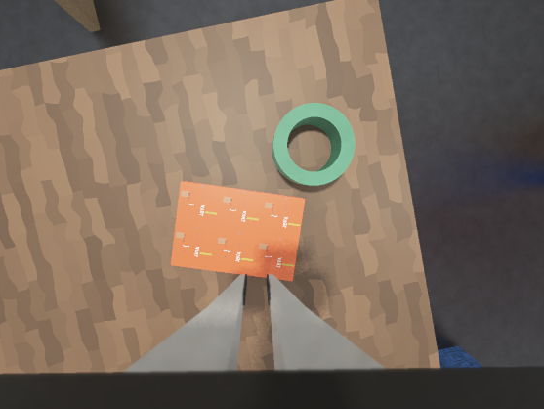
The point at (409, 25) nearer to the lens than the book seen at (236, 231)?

no

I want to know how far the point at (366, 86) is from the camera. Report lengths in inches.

around 14.8 inches

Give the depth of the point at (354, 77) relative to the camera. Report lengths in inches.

around 14.7 inches

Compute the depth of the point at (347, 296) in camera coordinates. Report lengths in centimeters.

around 40.9 centimeters

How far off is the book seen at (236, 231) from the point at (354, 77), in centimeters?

around 30.2 centimeters

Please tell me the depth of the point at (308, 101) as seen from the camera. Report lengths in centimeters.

around 37.2 centimeters

